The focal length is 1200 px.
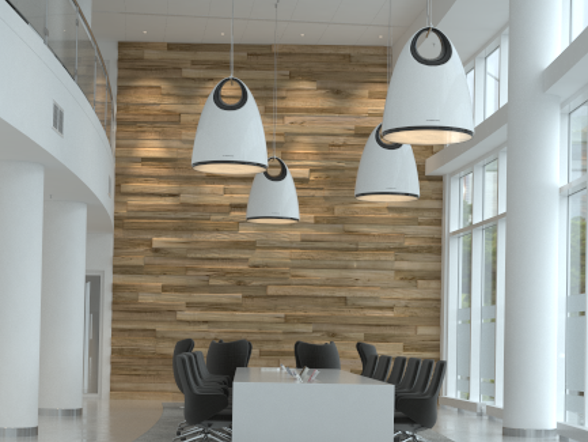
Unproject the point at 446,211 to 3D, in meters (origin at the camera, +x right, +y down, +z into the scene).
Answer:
(2.81, -0.16, 22.37)

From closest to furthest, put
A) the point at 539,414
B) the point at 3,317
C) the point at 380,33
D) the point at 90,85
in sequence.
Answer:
the point at 3,317 < the point at 539,414 < the point at 90,85 < the point at 380,33

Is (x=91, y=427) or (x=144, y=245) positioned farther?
(x=144, y=245)

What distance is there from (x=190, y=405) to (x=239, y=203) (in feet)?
37.9

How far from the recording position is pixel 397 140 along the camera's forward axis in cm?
1178

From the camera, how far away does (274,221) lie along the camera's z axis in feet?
64.5

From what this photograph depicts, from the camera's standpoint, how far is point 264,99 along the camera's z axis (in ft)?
74.9

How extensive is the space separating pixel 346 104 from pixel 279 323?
429cm

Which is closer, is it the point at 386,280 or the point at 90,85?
the point at 90,85

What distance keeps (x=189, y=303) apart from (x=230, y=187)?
2.32m

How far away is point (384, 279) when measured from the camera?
22.5 metres

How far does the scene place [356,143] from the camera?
74.6 feet

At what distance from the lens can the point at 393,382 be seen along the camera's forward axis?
48.6ft

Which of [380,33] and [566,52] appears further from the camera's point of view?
[380,33]

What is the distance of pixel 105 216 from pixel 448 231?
653cm

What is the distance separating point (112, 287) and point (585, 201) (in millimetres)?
10274

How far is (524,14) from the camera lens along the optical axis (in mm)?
15425

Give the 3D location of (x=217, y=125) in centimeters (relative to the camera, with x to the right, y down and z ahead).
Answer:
(-85, -105, 1357)

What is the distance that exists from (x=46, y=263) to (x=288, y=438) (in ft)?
24.1

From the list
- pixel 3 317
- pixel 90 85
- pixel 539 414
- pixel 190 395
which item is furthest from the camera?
pixel 90 85

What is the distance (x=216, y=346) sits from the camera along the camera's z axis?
18.2 metres

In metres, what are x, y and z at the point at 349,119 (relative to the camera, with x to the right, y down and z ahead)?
(1.04, -1.89, 22.77)

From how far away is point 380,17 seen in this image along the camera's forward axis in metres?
20.9
